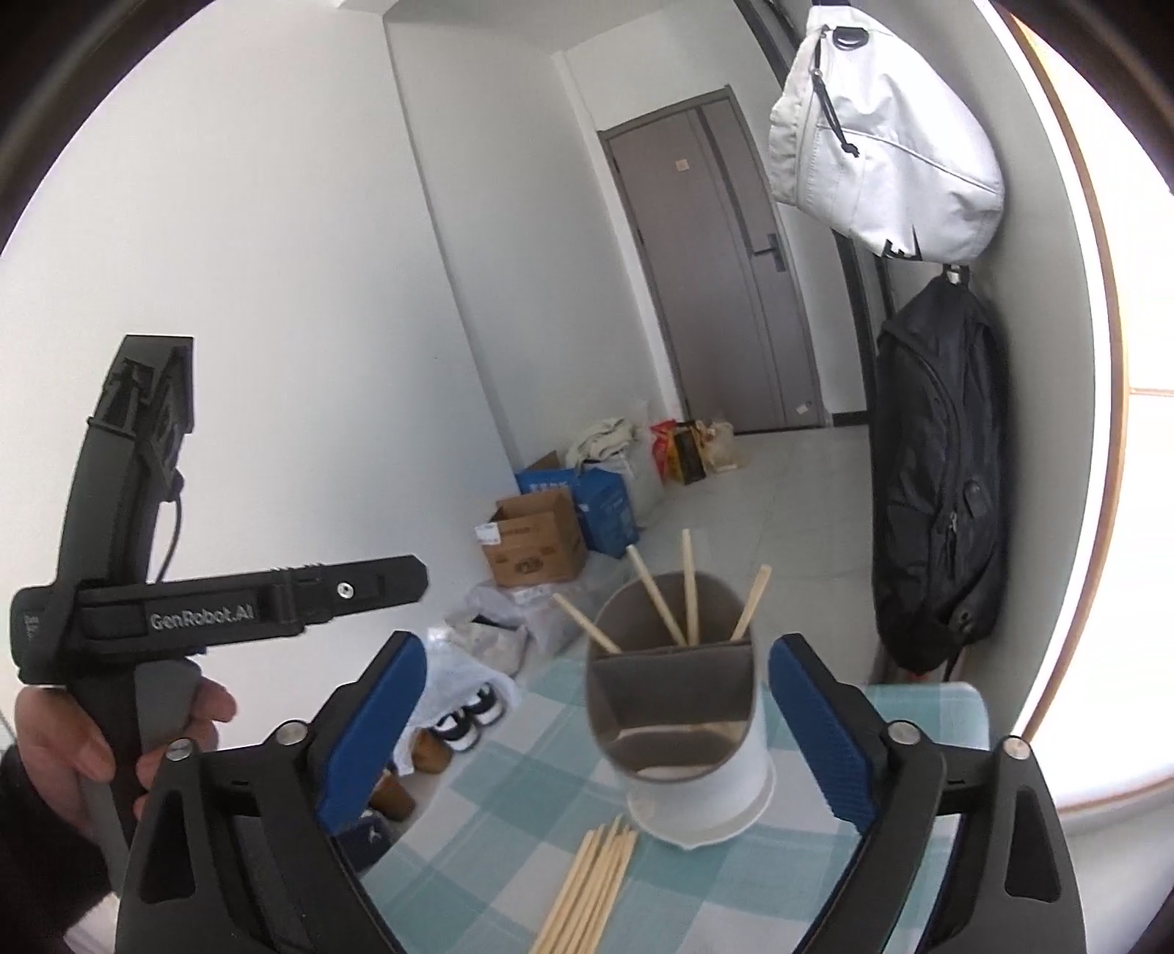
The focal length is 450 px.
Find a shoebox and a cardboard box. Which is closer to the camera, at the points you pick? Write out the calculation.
Shoebox: at (601, 494), depth ≈ 149.4 cm
Cardboard box: at (532, 541), depth ≈ 126.2 cm
Comparison: 126.2 < 149.4
Closer: cardboard box
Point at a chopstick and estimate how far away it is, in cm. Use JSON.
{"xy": [646, 581], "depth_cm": 29.8}
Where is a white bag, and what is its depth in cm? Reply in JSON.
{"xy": [882, 194], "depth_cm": 26.3}
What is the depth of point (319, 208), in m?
0.86
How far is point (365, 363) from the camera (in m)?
1.05
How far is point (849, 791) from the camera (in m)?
0.07
